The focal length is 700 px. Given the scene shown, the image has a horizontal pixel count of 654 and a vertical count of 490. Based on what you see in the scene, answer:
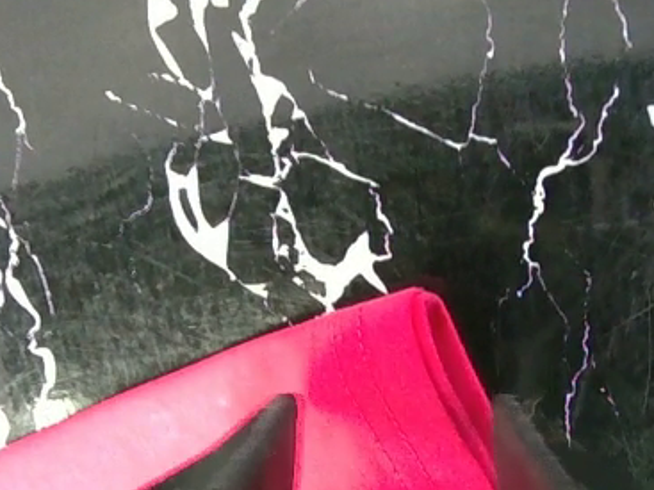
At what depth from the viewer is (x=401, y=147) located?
6.25 inches

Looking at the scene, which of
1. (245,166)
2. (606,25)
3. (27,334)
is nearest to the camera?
(606,25)

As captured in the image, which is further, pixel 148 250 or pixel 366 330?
pixel 148 250

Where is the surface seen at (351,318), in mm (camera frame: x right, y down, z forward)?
(6, 16, 152)

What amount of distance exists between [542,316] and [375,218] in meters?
0.044

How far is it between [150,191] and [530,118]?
0.299 ft

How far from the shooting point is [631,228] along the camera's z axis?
14.7 centimetres

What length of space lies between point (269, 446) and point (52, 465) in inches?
3.70

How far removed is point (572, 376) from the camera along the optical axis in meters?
0.153

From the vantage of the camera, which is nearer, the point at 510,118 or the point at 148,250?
the point at 510,118

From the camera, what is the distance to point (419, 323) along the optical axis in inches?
5.66

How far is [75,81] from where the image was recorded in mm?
179

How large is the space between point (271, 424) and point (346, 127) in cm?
7.1

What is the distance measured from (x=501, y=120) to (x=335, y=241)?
0.152ft

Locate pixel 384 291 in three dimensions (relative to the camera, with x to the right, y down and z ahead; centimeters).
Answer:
(1.4, 1.1, 16.3)

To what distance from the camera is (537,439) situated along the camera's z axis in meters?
0.109

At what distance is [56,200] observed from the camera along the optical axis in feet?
0.602

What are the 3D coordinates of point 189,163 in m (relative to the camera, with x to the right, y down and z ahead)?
(-0.032, -0.019, 0.173)

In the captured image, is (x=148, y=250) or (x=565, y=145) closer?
(x=565, y=145)

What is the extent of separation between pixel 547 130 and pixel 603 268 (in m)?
0.032

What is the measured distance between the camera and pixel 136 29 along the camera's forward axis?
173 millimetres

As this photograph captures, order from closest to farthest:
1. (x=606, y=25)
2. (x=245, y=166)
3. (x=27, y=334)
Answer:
(x=606, y=25)
(x=245, y=166)
(x=27, y=334)

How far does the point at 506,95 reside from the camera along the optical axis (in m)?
0.152
